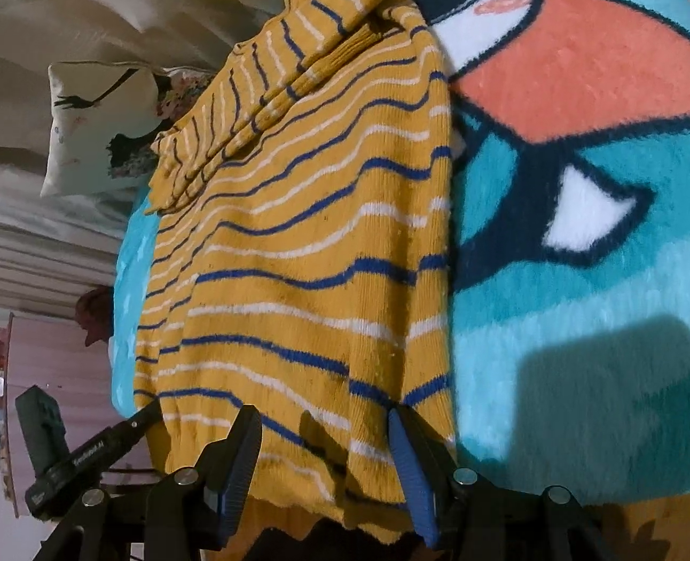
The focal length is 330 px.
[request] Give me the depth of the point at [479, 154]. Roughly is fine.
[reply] Approx. 12 cm
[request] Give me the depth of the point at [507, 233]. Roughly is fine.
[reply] Approx. 11 cm
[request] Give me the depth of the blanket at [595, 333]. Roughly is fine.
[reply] Approx. 8 cm
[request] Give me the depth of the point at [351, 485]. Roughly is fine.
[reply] Approx. 11 cm
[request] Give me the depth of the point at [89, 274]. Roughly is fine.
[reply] Approx. 97 cm
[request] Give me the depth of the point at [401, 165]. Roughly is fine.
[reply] Approx. 13 cm
